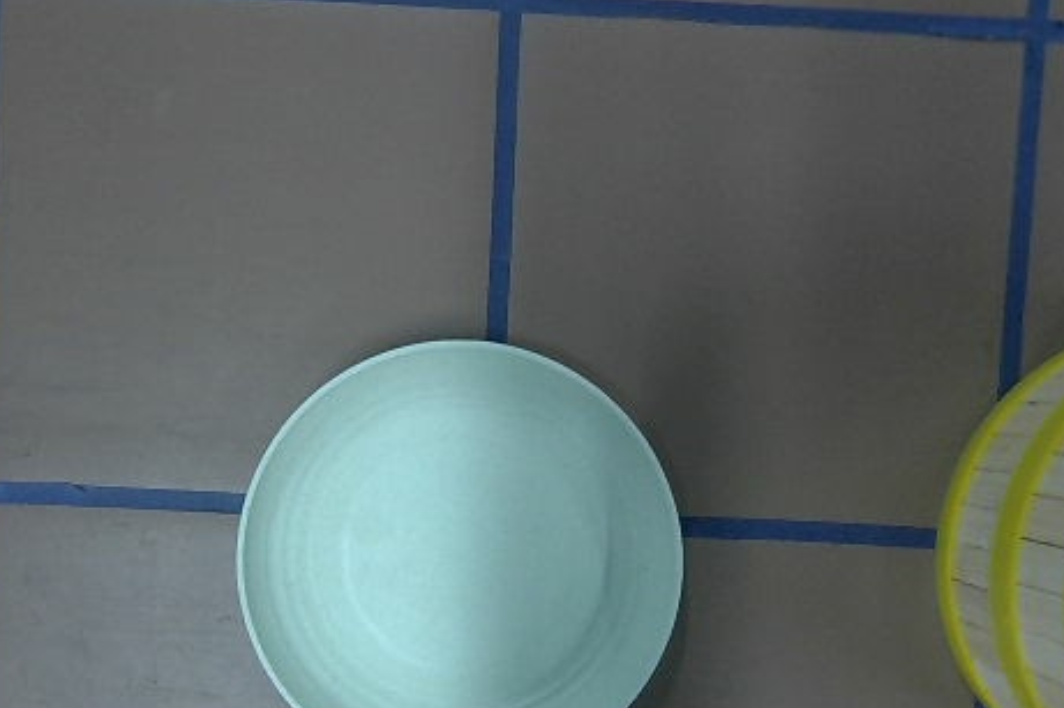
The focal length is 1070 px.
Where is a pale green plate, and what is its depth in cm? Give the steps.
Location: (460, 547)
Edges: (238, 561), (682, 561)
Size in the image = 682 - 238 = 444 px
Real size ~ 20.0 cm
Depth = focal length * real size / size in the image = 1070 * 20.0 / 444 = 48.2 cm
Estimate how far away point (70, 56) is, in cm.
49.7
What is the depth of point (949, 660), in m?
0.507
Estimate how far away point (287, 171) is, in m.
0.499
